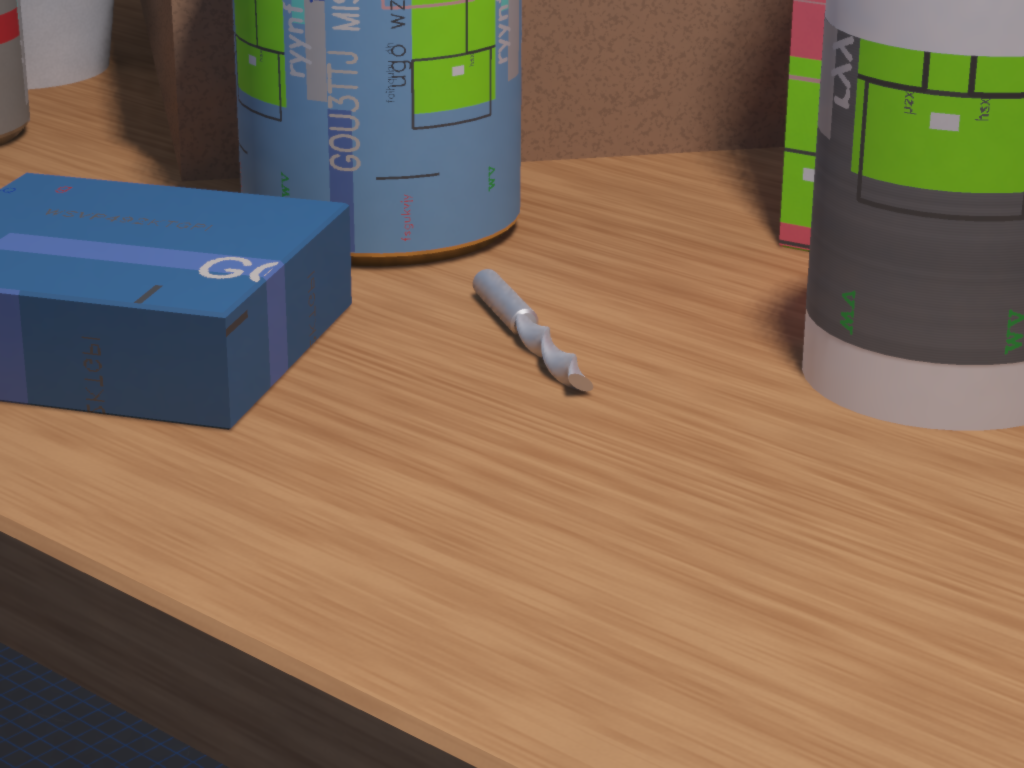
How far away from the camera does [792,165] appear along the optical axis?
1.801ft

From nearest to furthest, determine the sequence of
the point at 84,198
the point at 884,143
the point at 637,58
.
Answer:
the point at 884,143, the point at 84,198, the point at 637,58

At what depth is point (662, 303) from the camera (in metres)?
0.521

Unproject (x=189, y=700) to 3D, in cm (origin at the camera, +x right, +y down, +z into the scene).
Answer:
(-5.8, 5.7, 38.6)

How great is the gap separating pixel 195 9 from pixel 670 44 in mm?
137

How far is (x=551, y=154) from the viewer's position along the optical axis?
627 mm

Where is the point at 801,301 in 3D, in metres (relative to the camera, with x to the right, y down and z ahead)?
(0.071, -0.020, 0.523)

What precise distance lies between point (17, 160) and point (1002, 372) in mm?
309

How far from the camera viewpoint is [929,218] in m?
0.437

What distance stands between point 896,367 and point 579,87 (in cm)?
19.8

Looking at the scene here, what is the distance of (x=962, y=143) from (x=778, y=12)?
20.5 cm

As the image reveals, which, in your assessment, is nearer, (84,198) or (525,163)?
(84,198)

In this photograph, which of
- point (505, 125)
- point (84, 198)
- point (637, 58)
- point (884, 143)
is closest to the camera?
point (884, 143)

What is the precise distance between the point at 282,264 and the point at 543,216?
0.419 ft

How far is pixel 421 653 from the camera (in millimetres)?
367

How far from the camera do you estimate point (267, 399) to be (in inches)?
18.34

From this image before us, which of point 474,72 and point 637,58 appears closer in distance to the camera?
point 474,72

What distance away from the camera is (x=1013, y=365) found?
17.66 inches

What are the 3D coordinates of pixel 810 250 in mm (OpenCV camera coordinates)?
(65, -29, 470)

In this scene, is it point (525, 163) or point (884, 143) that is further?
point (525, 163)

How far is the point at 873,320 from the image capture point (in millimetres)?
451

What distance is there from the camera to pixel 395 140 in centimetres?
52.7

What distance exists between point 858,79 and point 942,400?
2.75 inches
